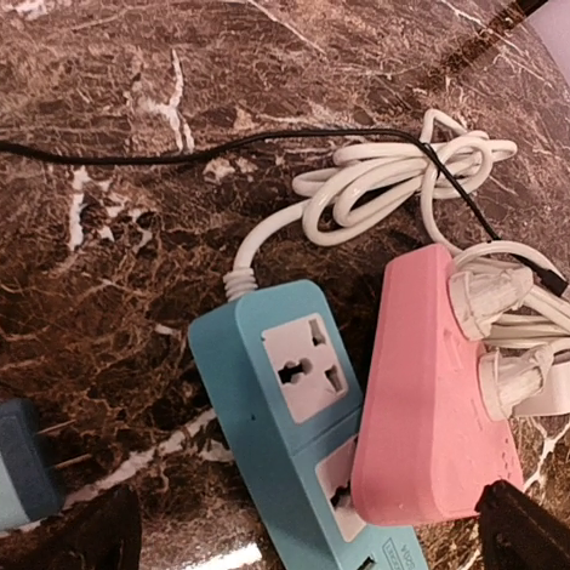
In the wrist cam view, is the white plug seen at (482, 296) up or down from where the gripper points, and by how much? I need it in cm.
Answer: up by 1.6cm
In the wrist cam view, is the teal adapter seen at (272, 358) up or down from where the gripper points, and by how much? I need it in cm.
Answer: up by 1.1cm
Where does the white plug seen at (482, 296) sit, left or right, with respect to the gripper?
Answer: right
How far is the teal adapter seen at (272, 358) beyond where the jaws currently end, along the gripper axis? I need it in cm.
Answer: about 5.5cm
Must the end effector translate rightward to align with the teal adapter seen at (272, 358)?
Answer: no
